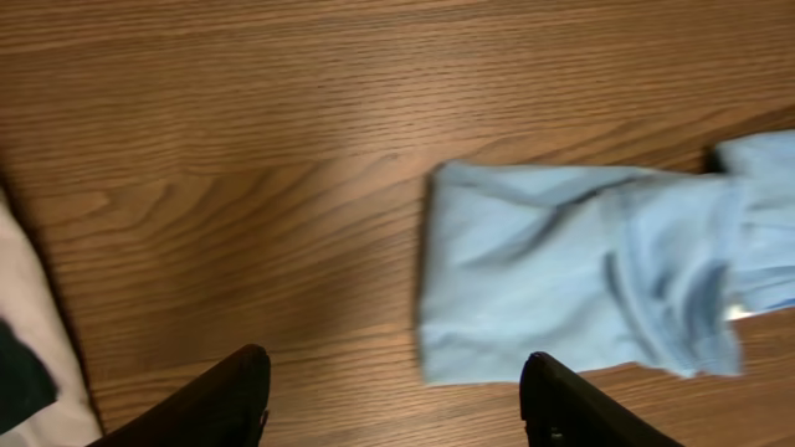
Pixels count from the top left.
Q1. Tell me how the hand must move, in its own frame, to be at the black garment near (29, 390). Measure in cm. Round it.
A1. Left by 22 centimeters, down by 12 centimeters and forward by 10 centimeters

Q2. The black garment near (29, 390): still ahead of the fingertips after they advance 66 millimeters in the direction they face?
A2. Yes

